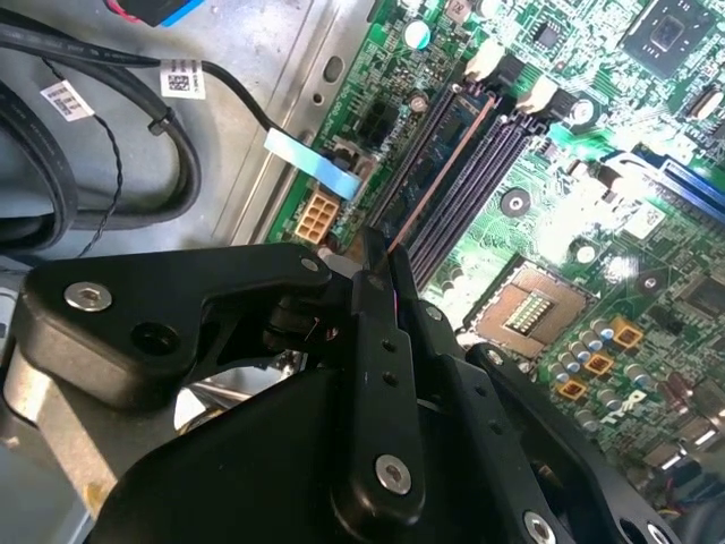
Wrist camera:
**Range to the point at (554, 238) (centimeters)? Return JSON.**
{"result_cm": 18.3}

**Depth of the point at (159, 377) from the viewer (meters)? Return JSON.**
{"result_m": 0.065}

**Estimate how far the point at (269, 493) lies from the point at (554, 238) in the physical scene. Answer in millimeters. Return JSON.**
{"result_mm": 160}

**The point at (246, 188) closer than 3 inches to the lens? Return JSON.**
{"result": false}

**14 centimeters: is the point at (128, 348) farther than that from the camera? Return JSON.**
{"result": false}

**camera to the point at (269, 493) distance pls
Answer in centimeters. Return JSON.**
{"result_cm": 6.0}

